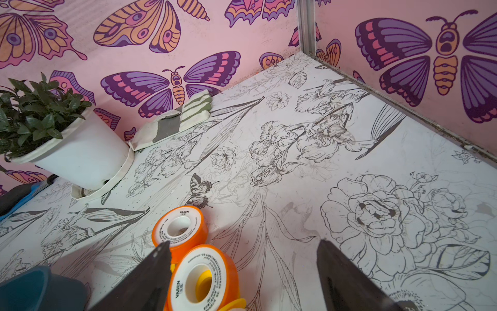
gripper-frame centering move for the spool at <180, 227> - left 9.8 cm, down 12.4 cm
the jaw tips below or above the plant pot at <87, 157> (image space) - below
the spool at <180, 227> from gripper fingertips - 20.2 cm
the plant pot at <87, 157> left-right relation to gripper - left
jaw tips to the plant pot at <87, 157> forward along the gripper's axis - 26.0 cm
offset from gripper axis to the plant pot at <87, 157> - left 33.5 cm, down 8.5 cm
